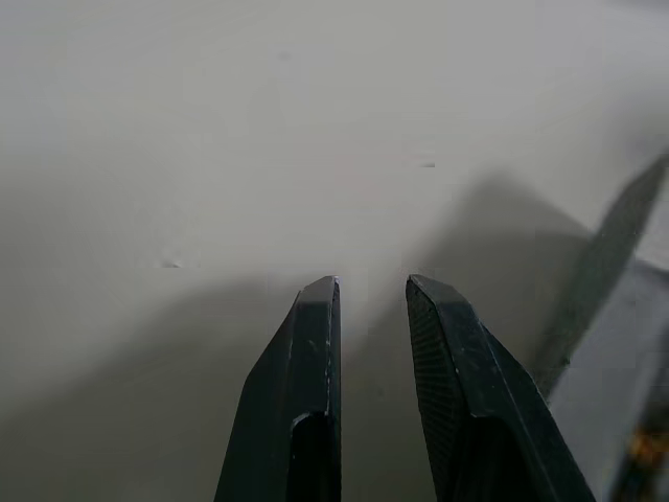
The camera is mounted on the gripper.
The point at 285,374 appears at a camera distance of 6.5 cm.
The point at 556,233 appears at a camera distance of 15.0 cm.
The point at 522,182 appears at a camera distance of 15.8 cm.
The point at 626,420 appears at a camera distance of 11.0 cm.
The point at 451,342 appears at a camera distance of 6.9 cm.
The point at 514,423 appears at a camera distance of 5.8 cm.
